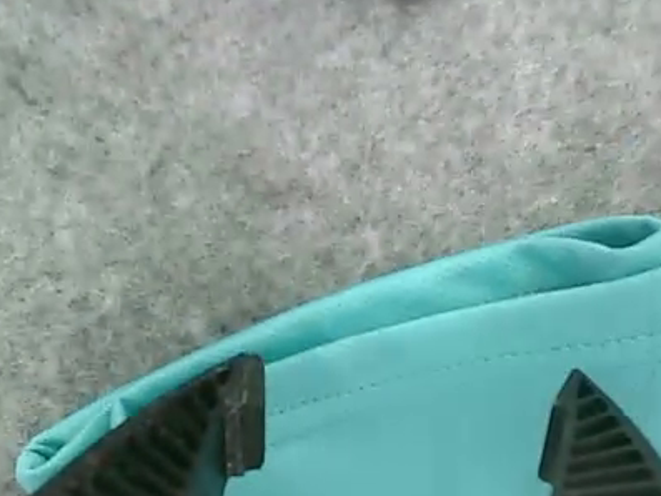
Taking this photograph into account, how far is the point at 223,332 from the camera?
0.161 m

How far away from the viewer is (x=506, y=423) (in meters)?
0.147

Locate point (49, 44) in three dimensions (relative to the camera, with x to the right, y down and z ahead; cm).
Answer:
(-5.5, -4.0, 14.6)

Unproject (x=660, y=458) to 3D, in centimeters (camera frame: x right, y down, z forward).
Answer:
(4.4, 2.8, 10.1)

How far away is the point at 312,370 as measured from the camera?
14.2cm

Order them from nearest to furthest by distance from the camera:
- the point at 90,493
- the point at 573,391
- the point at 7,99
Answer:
1. the point at 90,493
2. the point at 573,391
3. the point at 7,99

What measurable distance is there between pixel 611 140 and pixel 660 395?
2.31 inches

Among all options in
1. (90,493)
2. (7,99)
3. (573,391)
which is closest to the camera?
(90,493)

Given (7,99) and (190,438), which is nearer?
(190,438)

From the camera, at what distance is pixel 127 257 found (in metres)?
0.155

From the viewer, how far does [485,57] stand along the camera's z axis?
0.161m

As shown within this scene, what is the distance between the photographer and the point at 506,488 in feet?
0.501

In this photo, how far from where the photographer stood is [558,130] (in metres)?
0.166

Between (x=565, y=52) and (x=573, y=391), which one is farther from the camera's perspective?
(x=565, y=52)

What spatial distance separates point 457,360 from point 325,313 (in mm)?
27

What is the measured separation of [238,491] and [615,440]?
0.077m

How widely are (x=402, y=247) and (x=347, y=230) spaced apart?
0.51 inches

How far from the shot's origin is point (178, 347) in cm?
16.0

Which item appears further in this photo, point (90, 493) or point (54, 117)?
point (54, 117)

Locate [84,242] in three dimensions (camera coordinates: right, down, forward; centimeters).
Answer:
(-5.1, -0.1, 15.3)

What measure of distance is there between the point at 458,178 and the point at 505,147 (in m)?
0.012

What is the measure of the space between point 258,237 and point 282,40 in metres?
0.041

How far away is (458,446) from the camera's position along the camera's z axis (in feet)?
0.492
